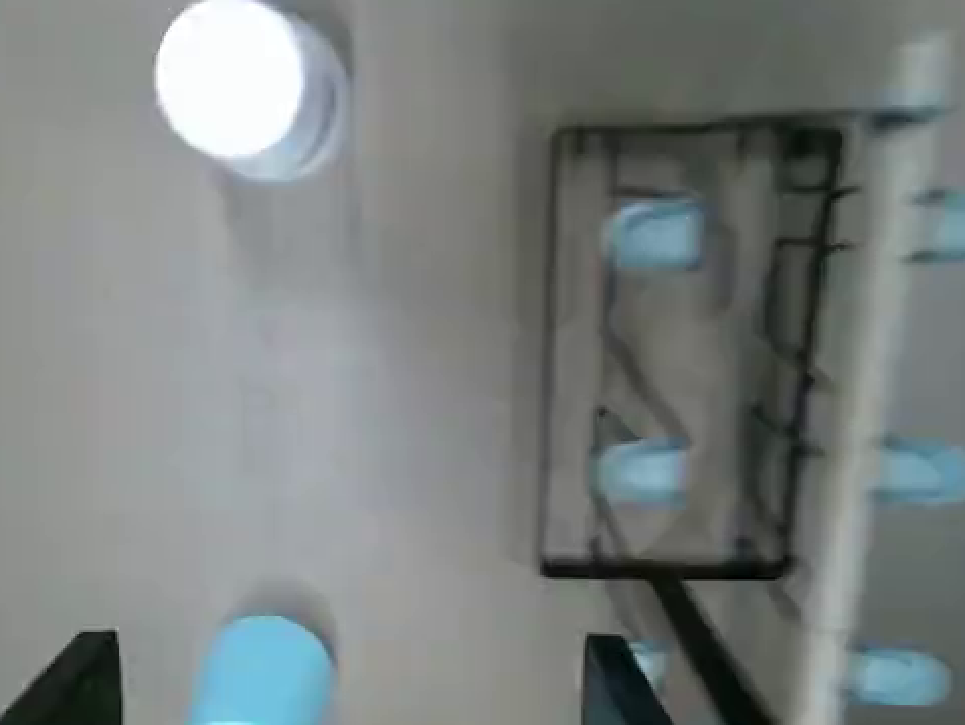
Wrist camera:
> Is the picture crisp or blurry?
Somewhat blurry
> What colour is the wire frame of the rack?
The wire frame is black.
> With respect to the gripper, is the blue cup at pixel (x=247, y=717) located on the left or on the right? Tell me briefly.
Left, no doubt.
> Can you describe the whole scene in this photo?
A camera looks down on a plain grey surface holding a whitish, round-topped cylinder and a light blue one. To the right is a dark wire rack with light blue tips on its prongs and a pale bar running alongside. Two dark gripper fingers poke in at the bottom edge.
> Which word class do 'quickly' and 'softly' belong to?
Adverbs
